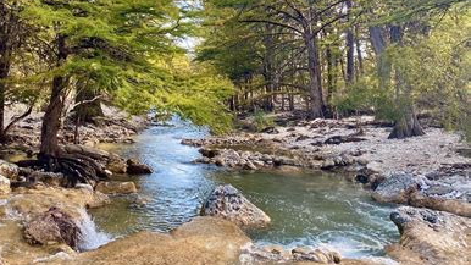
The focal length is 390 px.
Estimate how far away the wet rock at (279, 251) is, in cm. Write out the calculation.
Endpoints: (263, 250), (291, 254)
Actual span ≈ 37.6 cm
Span in the image = √((291 − 263)² + (254 − 250)²) = 28 px
Depth = focal length × actual span / span in the image = 390 × 37.6 / 28 = 523.7 cm
